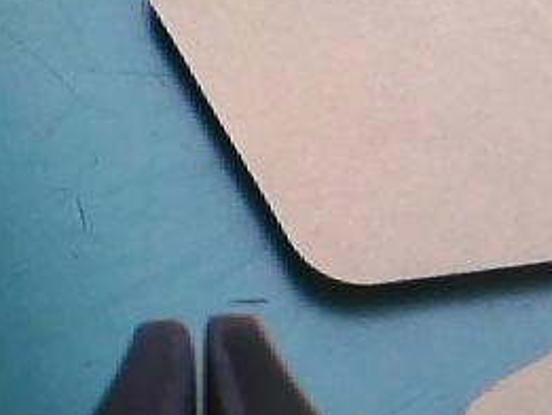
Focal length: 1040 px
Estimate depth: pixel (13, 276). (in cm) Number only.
27.0

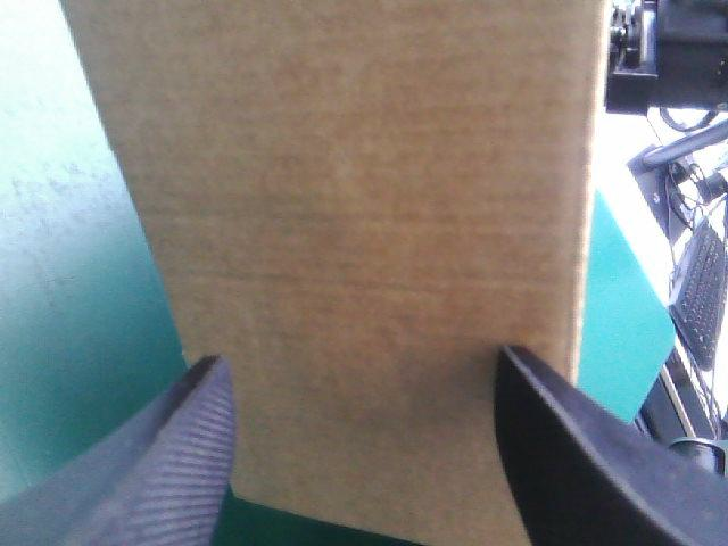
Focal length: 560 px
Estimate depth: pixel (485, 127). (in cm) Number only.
10.1

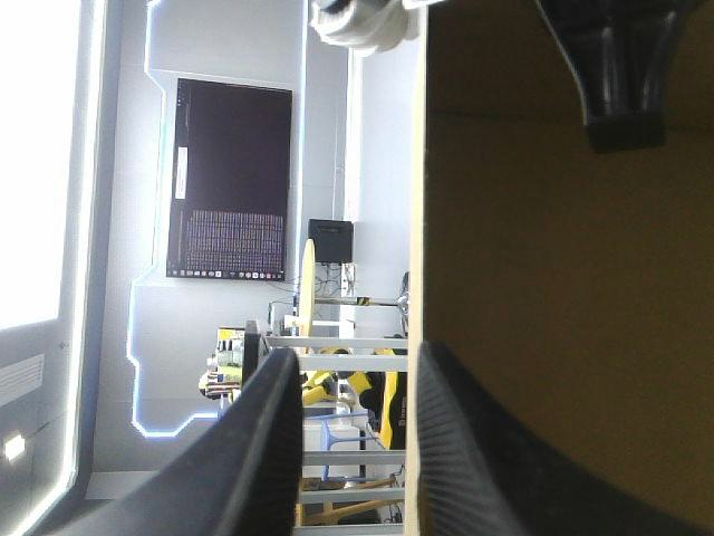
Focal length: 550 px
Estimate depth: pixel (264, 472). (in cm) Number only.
7.8

